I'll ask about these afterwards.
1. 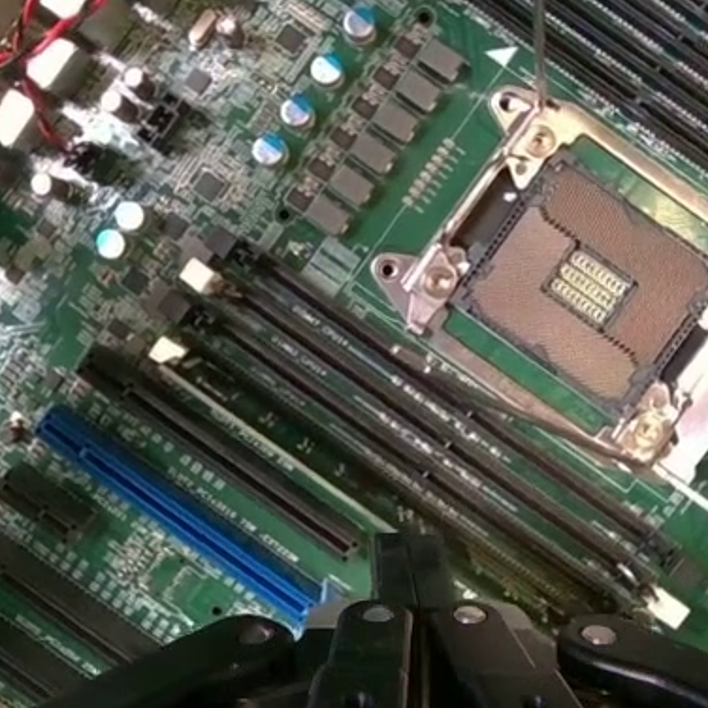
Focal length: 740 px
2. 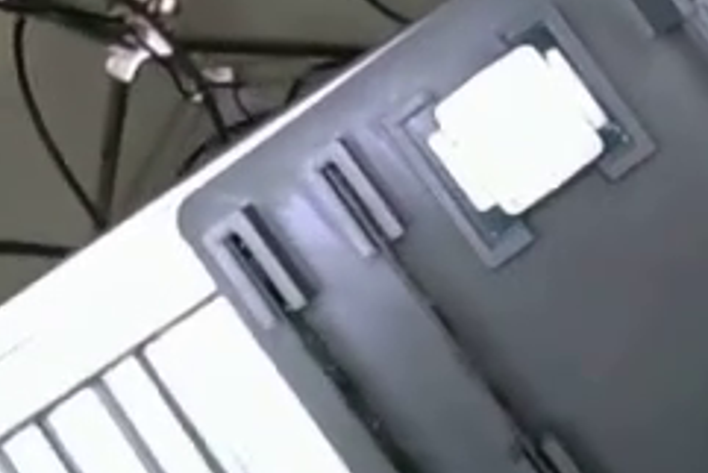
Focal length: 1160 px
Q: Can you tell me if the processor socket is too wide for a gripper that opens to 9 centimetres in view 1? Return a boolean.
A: false
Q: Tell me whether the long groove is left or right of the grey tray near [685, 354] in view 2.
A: left
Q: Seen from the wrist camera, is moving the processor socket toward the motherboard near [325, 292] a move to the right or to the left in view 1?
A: left
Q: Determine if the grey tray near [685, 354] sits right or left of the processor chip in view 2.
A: right
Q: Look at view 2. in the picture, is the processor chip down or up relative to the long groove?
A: up
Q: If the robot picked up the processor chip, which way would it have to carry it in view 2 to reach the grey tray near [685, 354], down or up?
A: down
